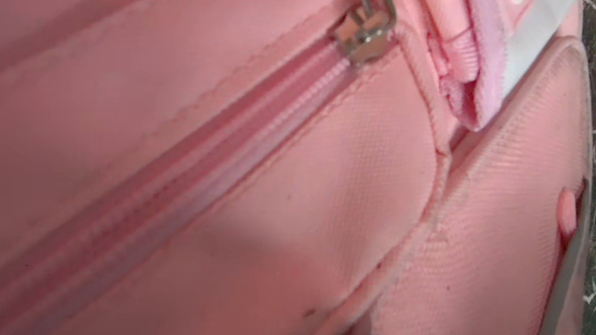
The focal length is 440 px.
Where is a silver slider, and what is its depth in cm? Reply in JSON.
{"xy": [367, 25], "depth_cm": 9.0}
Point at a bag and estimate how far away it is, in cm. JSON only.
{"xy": [11, 141], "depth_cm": 5.5}
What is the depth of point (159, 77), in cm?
6.4
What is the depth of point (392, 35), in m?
0.10
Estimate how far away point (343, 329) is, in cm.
8.5
